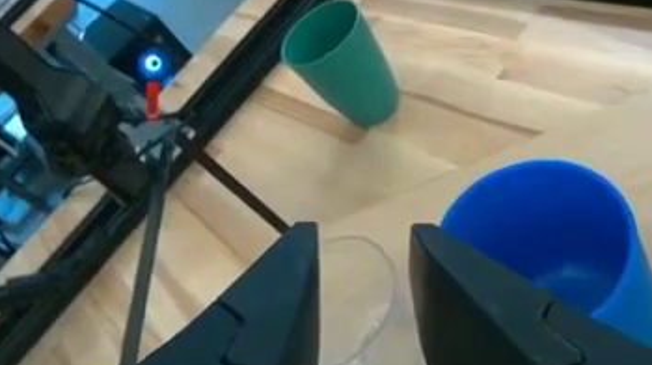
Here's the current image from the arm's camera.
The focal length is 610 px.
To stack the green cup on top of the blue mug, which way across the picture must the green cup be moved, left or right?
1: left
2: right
2
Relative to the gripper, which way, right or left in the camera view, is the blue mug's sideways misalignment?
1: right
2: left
1
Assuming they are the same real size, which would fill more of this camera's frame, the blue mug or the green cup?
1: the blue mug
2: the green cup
1
